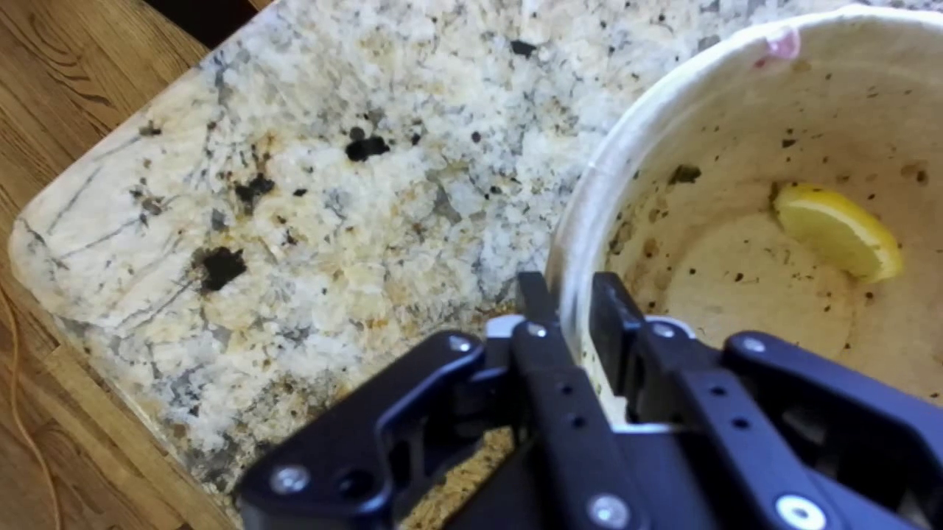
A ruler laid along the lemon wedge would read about 0.055 meters.
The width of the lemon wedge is 0.025 meters.
